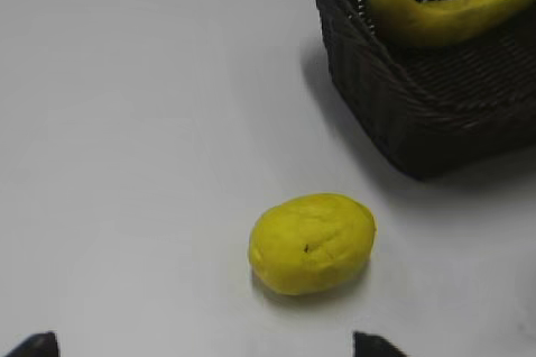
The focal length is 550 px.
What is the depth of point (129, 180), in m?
0.436
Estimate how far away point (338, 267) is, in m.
0.337
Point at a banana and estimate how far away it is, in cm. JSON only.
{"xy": [450, 12], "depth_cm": 44.3}
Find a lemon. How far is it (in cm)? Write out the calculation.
Position in the image: (312, 243)
Edge pixels: (249, 257), (376, 230)
Apparent span = sqrt((376 - 249)^2 + (257 - 230)^2) = 130 px
Real span: about 8.1 cm
Depth = focal length * real span / apparent span = 550 * 8.1 / 130 = 34.3 cm
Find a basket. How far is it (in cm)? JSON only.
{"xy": [427, 109], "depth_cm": 32.9}
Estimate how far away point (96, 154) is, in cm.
45.2
